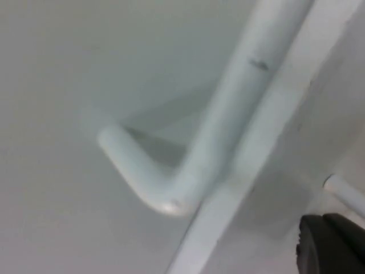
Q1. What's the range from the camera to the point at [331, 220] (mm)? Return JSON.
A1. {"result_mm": 111}

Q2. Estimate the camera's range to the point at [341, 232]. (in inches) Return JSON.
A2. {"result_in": 4.0}

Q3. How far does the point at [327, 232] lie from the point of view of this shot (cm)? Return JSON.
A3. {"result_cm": 10.1}

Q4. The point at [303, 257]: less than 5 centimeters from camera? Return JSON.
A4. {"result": false}

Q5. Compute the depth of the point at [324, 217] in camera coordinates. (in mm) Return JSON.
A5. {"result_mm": 114}

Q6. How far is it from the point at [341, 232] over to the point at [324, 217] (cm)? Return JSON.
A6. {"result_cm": 1.2}

